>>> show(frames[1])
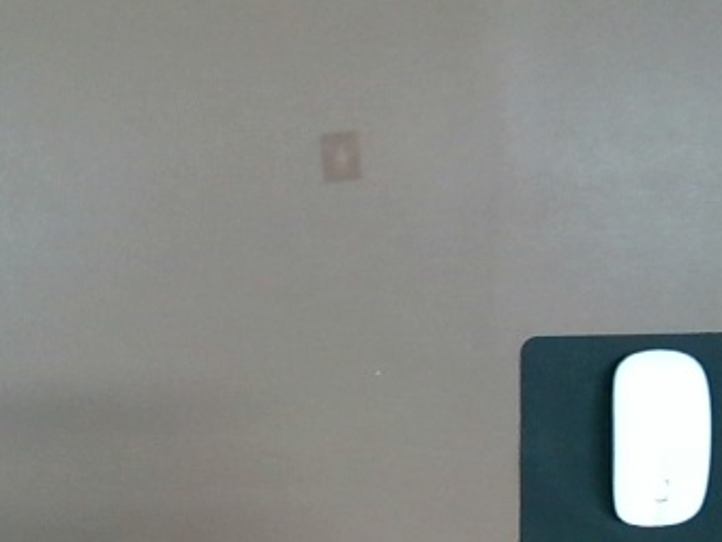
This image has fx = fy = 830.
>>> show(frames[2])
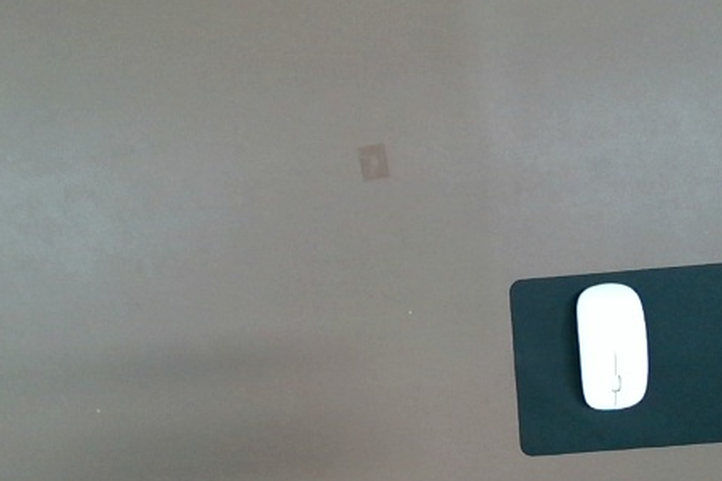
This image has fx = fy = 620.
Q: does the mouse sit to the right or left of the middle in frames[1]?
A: Right.
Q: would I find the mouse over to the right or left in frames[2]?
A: Right.
